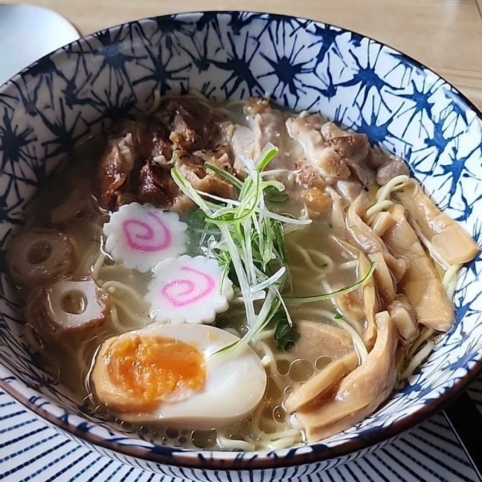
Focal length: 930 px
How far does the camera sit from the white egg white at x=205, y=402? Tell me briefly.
The white egg white at x=205, y=402 sits about 11.6 inches away.

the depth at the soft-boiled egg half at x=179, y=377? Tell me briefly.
The depth is 11.8 inches.

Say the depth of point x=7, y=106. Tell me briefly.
Roughly 13.2 inches.

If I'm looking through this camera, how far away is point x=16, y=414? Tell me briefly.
11.8 inches from the camera.

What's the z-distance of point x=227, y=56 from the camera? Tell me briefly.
Around 15.1 inches.

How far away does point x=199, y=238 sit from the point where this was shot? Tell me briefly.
It's 13.6 inches away.

